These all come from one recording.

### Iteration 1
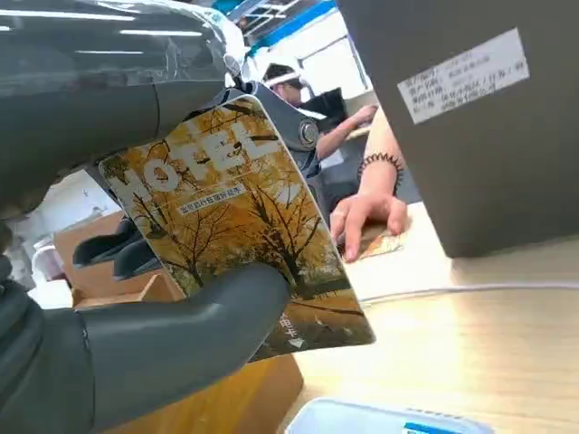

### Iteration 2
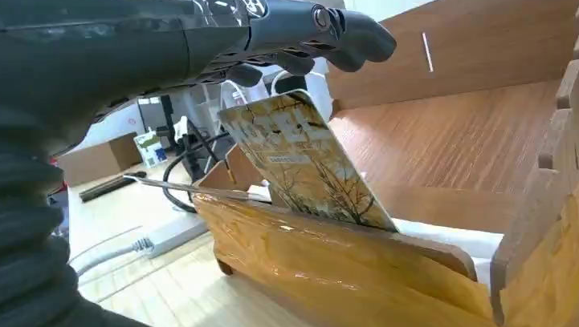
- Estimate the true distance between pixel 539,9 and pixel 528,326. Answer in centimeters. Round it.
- 15 cm
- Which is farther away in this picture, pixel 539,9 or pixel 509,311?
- pixel 539,9
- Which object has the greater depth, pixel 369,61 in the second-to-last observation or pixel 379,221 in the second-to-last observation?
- pixel 379,221 in the second-to-last observation
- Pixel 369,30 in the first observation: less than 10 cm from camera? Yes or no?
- no
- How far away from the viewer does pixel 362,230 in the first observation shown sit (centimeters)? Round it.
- 50 cm
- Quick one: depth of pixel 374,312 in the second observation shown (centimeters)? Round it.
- 12 cm
